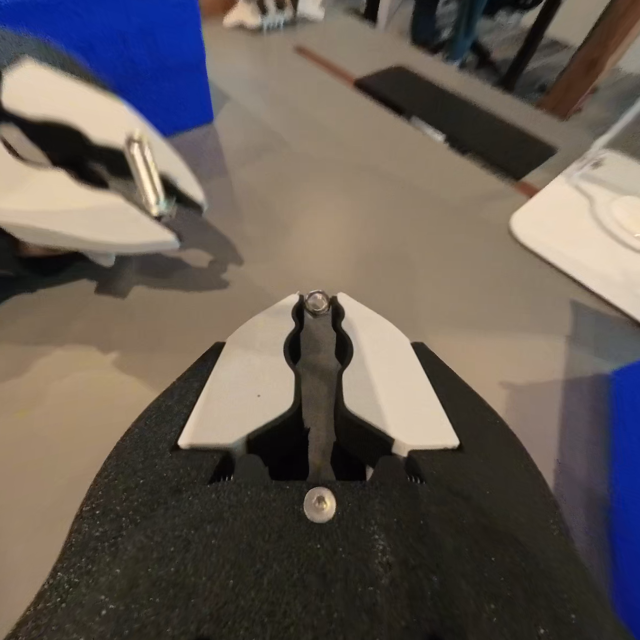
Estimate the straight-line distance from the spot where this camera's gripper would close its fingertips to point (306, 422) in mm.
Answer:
73

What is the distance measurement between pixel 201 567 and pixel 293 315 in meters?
0.081

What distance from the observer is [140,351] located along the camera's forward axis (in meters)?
0.171

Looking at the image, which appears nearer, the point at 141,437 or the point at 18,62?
the point at 141,437

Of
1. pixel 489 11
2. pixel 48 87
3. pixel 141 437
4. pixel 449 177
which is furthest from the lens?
pixel 489 11

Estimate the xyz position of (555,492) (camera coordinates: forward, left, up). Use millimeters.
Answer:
(149, -131, -96)

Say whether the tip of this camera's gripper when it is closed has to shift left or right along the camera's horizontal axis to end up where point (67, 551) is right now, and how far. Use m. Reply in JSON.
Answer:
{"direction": "left", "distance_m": 0.043}

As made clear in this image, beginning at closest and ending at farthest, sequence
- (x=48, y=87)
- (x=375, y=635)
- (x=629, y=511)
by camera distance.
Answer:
1. (x=375, y=635)
2. (x=48, y=87)
3. (x=629, y=511)

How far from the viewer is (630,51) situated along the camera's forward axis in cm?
212.1

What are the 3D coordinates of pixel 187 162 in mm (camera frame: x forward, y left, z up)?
(260, 128, 153)

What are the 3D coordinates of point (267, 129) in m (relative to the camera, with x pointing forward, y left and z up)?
(0.293, 0.057, 0.208)

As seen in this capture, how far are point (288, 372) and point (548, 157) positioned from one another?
40.3 cm

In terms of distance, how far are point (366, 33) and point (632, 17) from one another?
2.004 m

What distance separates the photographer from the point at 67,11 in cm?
17.6

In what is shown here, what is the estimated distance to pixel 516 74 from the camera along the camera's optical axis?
136.8 cm

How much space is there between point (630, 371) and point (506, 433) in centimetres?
18.6

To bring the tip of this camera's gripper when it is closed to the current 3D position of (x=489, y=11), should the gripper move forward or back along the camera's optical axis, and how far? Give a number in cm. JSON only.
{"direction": "forward", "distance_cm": 143.9}

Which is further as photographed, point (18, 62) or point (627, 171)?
point (627, 171)

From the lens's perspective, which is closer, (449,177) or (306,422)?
(306,422)

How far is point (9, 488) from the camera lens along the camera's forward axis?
0.134m

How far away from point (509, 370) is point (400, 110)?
0.335m

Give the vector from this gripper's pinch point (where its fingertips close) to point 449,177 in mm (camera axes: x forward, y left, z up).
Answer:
(133, -134, 136)

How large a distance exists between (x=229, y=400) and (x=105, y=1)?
289 mm

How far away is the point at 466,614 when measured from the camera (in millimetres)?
37

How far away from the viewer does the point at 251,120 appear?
0.299 meters

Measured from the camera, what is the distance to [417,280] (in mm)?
212

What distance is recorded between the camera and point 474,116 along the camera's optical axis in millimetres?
337
